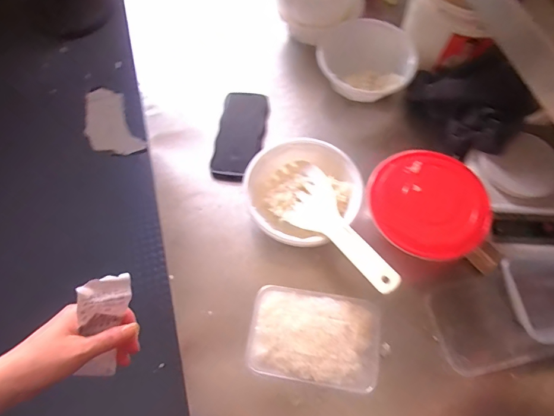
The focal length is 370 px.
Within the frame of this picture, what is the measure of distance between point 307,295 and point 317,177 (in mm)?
170

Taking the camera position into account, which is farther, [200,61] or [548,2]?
[200,61]

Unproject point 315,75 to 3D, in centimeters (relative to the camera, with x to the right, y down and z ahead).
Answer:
(7.1, -24.5, 68.6)

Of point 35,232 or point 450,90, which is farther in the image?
point 35,232

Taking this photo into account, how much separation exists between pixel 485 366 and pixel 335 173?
1.057ft

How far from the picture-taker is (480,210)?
0.502 m

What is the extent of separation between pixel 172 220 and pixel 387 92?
1.354 ft

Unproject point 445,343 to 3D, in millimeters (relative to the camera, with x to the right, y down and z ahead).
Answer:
(224, 179, 495)

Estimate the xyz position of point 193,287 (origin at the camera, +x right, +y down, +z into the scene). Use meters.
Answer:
(-0.120, 0.115, 0.535)

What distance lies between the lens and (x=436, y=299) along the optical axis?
0.520 metres

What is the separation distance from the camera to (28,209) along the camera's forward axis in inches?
60.65

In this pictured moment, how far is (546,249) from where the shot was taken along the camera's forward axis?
0.534 m

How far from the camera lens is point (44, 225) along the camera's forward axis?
1562 mm

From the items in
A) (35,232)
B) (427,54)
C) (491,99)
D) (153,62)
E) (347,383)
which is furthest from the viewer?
(35,232)

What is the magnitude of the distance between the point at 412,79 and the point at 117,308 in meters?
0.561

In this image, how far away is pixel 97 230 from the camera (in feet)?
5.616

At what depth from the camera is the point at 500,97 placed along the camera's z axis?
1.818 feet

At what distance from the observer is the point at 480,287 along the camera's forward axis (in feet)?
1.754

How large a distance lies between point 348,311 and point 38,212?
60.63 inches

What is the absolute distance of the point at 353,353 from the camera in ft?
1.502

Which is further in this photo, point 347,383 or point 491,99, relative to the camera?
point 491,99

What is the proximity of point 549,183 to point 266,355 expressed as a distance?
47.4 cm

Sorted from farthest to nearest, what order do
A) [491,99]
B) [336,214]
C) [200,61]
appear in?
[200,61], [491,99], [336,214]
